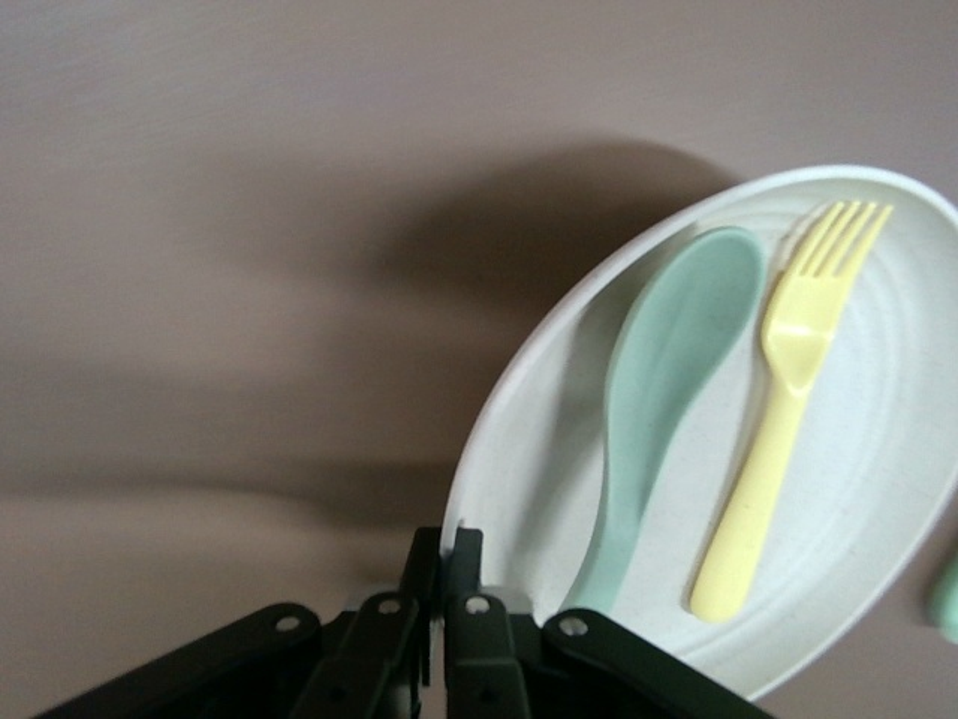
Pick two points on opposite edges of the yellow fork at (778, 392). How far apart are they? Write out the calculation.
True span: about 15.3 cm
Edge pixels: (695, 615), (850, 202)
Span in pixels = sqrt((850 - 695)^2 + (615 - 202)^2) = 441 px
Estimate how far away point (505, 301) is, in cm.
18.6
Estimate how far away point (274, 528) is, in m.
0.195
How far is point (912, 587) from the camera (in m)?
0.301
